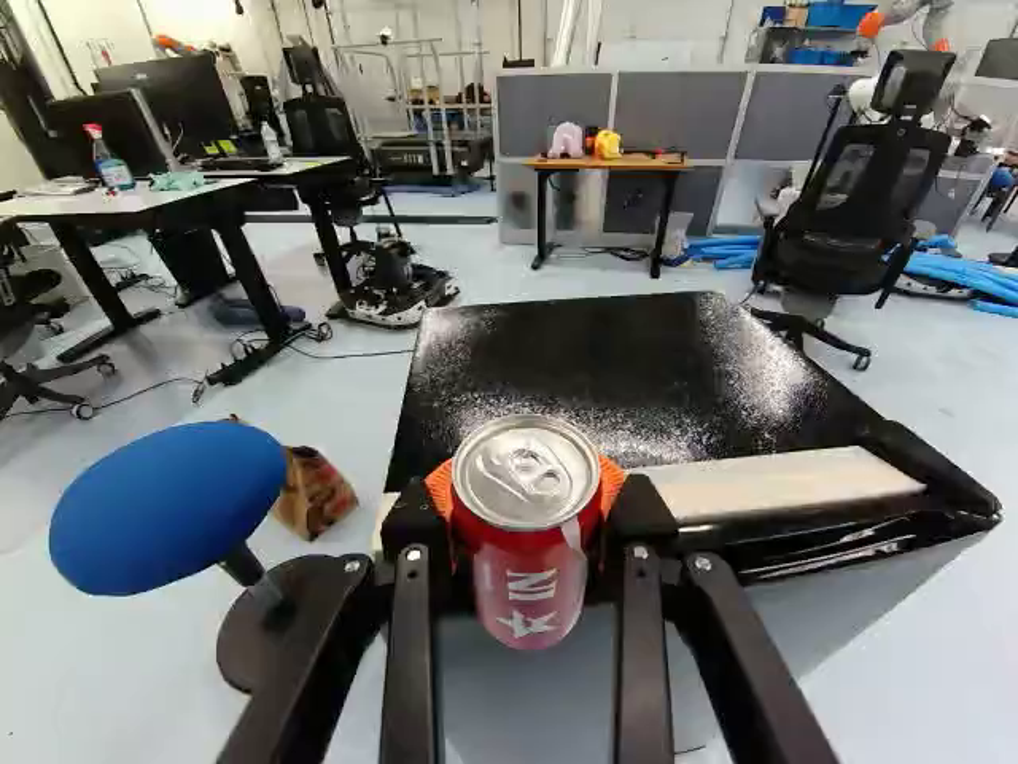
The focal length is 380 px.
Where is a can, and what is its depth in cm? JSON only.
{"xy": [525, 468], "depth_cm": 13.8}
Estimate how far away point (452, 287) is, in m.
2.459
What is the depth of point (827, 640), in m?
0.371
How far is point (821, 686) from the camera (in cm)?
82.4
